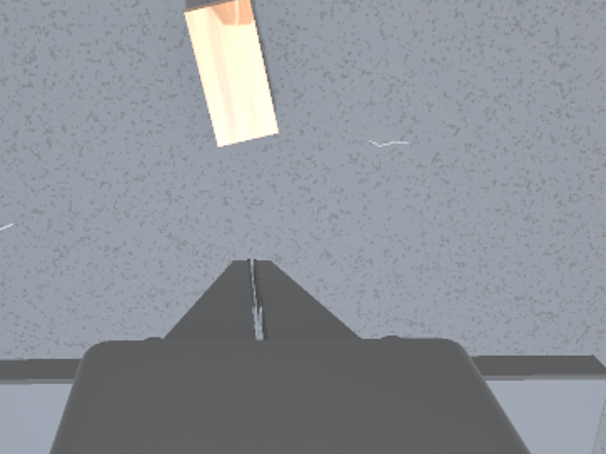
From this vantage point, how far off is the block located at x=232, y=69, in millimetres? 217 mm
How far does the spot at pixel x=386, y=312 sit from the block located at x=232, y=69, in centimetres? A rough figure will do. 12 cm
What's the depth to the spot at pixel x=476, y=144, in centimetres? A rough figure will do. 26 cm
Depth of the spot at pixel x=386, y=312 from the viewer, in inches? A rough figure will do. 11 in
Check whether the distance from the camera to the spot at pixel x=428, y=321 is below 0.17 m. No
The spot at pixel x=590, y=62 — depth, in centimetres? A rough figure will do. 25 cm
